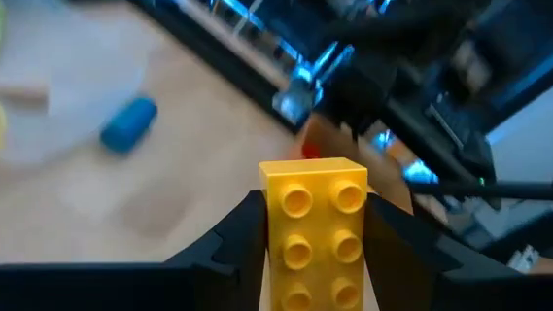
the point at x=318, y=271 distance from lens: 4 inches.
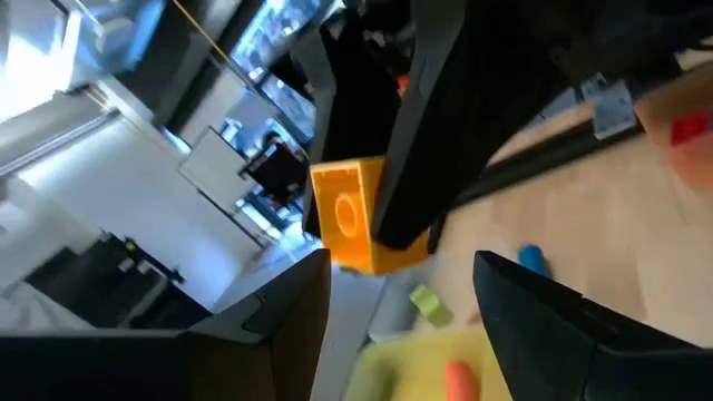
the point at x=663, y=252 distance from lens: 14 inches.
